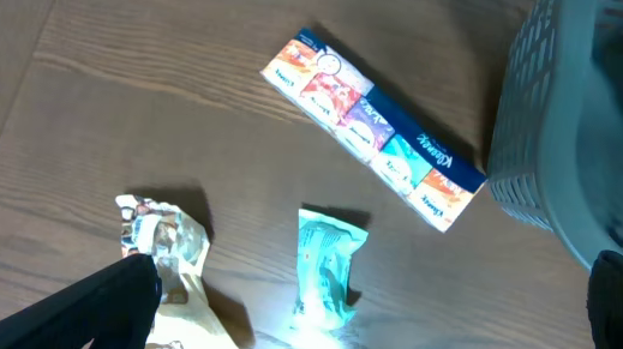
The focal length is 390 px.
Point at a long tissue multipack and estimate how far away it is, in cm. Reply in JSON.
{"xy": [370, 127], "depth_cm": 42.1}
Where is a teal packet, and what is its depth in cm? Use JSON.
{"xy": [327, 271], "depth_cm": 41.8}
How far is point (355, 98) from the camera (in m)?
0.430
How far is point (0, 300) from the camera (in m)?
0.474
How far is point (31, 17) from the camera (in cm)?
53.2
